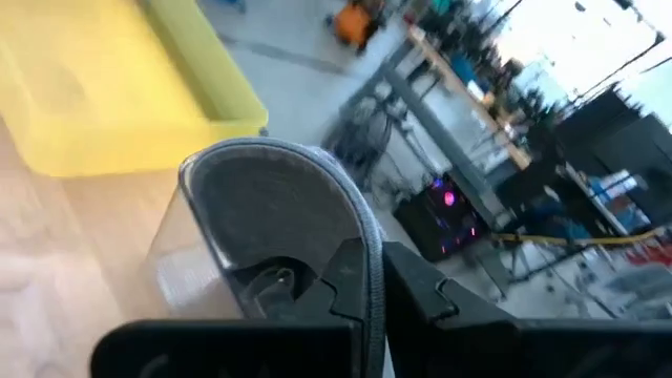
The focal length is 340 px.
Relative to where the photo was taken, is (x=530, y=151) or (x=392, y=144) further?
(x=392, y=144)

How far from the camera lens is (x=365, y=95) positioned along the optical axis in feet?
9.373

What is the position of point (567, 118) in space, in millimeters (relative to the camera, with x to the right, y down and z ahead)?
(1606, -517, 2365)

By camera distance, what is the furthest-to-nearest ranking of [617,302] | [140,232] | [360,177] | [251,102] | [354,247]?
[617,302], [360,177], [251,102], [140,232], [354,247]

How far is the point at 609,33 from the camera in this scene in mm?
3027

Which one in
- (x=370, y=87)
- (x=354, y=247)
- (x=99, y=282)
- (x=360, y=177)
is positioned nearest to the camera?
(x=354, y=247)

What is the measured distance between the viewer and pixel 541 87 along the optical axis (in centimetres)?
314.9

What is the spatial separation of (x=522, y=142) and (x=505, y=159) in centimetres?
21.4

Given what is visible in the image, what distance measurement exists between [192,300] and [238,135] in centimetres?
15.0

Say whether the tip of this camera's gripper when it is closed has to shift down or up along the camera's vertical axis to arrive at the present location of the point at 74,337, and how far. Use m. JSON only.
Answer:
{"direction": "down", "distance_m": 0.066}

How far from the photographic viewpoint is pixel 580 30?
3.150 m

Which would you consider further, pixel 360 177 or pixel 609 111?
pixel 609 111

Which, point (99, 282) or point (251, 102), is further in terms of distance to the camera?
point (251, 102)

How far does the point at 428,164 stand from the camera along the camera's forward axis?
106.53 inches

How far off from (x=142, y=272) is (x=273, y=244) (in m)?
0.135

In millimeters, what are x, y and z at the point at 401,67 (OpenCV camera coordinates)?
(513, -1012, 2766)

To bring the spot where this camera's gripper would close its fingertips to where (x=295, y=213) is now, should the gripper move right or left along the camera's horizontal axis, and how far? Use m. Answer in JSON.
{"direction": "left", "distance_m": 0.029}

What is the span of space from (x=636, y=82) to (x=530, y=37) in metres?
0.988

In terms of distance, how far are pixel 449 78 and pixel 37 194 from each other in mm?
2464

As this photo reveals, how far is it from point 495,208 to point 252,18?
2.426 m

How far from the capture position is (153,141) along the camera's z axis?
0.825ft

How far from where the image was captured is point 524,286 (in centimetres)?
305.4

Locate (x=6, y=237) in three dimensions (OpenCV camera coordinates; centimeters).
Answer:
(-19.8, 2.7, 20.1)

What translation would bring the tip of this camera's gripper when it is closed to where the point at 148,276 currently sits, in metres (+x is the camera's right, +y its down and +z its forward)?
(-0.147, 0.042, 0.132)

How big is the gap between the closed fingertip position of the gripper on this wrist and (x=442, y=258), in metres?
2.295

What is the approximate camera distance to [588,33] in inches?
122.72

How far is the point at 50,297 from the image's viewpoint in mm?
198
